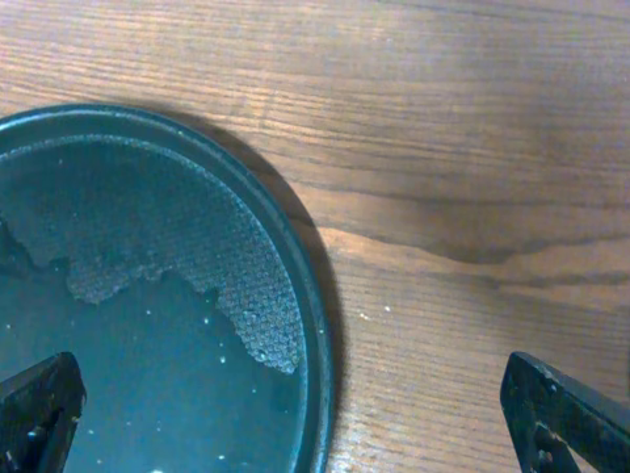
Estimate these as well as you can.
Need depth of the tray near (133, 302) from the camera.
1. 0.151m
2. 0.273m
2
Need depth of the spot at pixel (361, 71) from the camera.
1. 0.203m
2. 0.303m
2
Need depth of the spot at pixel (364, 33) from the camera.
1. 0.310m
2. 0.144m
1
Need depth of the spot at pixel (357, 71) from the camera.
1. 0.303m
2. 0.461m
1
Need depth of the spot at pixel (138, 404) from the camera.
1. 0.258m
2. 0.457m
1
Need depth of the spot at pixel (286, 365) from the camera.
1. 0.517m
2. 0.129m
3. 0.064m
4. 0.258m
4
